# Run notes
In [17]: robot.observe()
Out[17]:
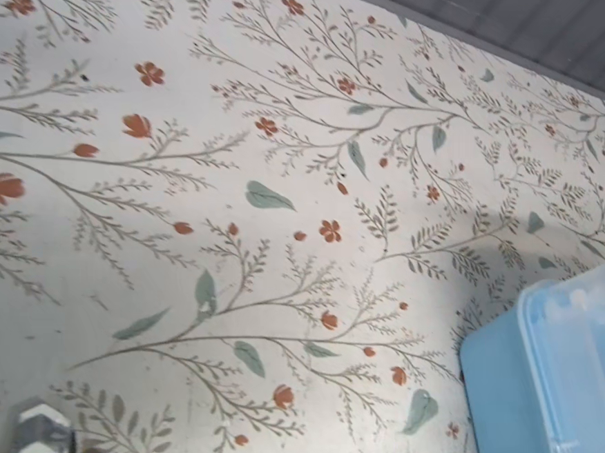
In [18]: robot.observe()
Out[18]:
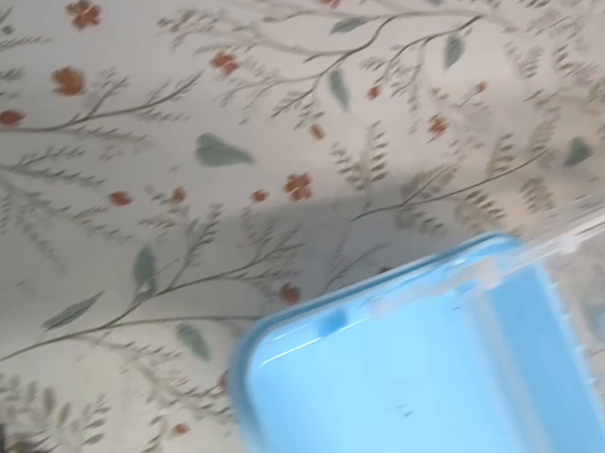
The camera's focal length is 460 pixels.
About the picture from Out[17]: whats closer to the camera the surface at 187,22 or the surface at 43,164 the surface at 43,164
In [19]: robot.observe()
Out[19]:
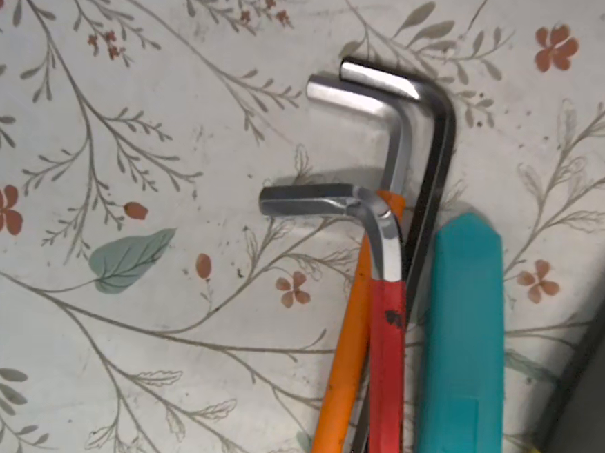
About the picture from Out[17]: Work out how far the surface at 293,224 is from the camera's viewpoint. 309 millimeters
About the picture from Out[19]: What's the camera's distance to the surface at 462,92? 168 millimeters
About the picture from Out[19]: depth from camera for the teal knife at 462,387 141 millimeters
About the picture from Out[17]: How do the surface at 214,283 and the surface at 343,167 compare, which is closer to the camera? the surface at 214,283
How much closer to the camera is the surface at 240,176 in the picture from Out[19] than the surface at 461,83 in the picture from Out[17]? 285 millimeters
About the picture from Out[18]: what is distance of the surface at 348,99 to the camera 309 millimeters
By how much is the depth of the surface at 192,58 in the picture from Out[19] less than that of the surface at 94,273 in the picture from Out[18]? 63 millimeters
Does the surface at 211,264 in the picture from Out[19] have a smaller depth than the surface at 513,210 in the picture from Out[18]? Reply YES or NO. YES
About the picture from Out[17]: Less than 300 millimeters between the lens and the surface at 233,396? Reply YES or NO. YES
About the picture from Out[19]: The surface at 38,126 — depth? 195 millimeters
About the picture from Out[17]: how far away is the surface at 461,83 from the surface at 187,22 257 millimeters
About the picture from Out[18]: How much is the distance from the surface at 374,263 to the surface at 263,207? 71 millimeters
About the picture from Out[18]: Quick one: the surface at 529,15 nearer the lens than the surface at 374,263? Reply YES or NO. NO
